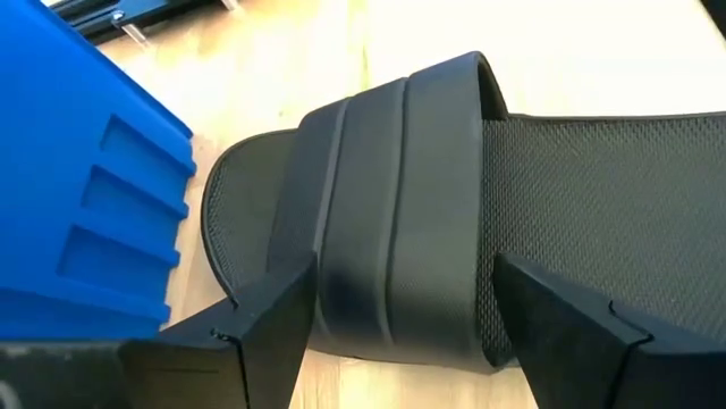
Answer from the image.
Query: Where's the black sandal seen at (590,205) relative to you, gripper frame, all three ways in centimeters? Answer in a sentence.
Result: Along the gripper's own axes, the black sandal seen at (590,205) is offset from the fingertips by 7.1 cm to the right, 1.1 cm up and 2.8 cm forward.
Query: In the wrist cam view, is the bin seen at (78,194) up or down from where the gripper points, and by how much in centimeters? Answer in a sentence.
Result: The up/down offset of the bin seen at (78,194) from the tool axis, in the end effector's frame, is 0.5 cm up.
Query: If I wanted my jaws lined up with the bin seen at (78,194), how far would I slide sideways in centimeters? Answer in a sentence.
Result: With respect to the gripper tips, the lateral displacement of the bin seen at (78,194) is 14.1 cm to the left.
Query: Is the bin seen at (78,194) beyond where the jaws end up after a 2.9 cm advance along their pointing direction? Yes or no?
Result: yes
